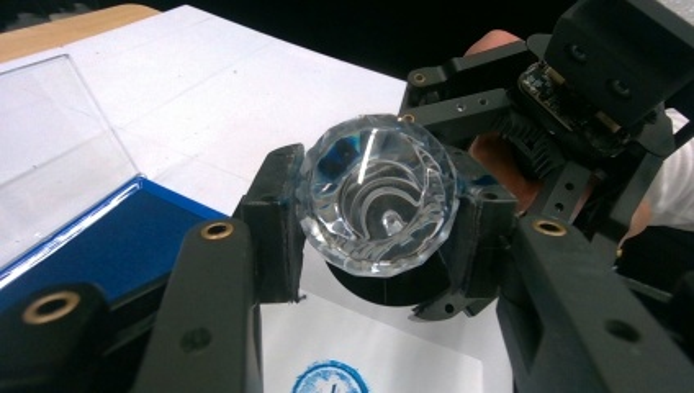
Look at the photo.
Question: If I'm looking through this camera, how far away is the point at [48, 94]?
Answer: It's 218 mm away.

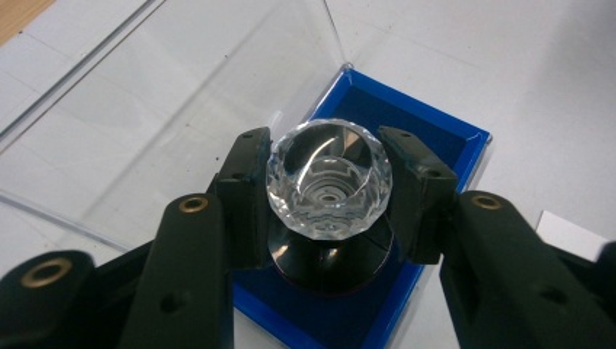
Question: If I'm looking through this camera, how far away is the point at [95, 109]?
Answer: It's 194 mm away.

